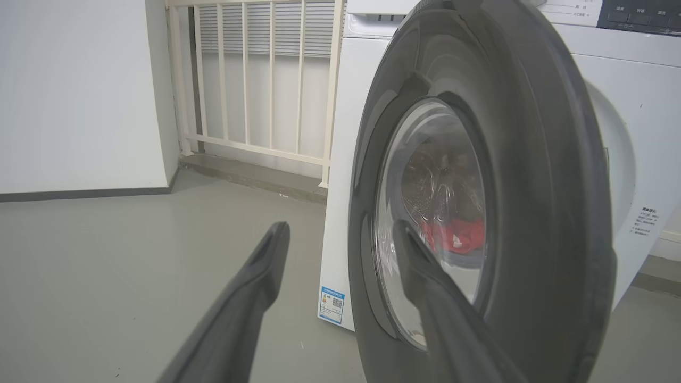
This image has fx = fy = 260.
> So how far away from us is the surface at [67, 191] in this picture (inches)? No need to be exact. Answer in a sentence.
In this image, the depth of the surface at [67, 191] is roughly 51 inches.
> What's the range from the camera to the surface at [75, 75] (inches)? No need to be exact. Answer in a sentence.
Relative to the camera, the surface at [75, 75] sits at a depth of 46 inches.
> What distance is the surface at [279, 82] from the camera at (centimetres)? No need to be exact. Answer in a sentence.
From where the picture was taken, the surface at [279, 82] is about 148 centimetres away.
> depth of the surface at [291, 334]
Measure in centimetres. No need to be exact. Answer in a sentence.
In camera coordinates, the surface at [291, 334] has a depth of 71 centimetres.
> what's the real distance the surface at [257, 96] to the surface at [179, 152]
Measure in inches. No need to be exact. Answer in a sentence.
The Euclidean distance from the surface at [257, 96] to the surface at [179, 152] measures 28 inches.
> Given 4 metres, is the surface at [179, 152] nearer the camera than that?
Yep
